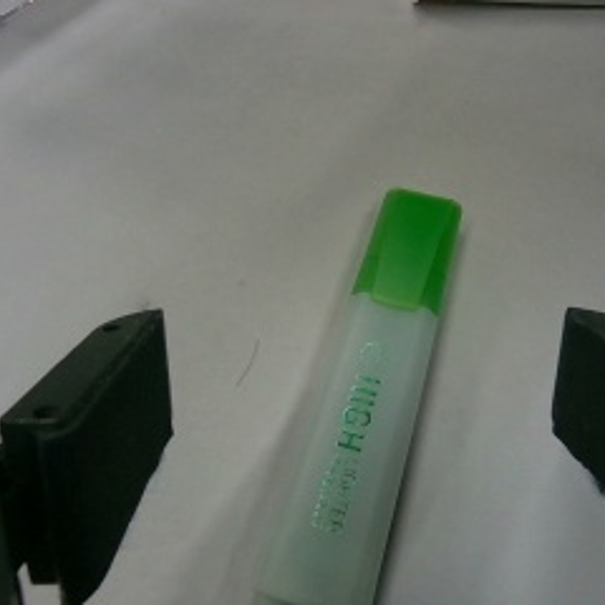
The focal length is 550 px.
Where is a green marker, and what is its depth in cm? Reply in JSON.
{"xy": [328, 540], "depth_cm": 11.0}
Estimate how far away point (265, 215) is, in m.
0.174
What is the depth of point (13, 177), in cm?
18.5
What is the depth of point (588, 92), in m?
0.204
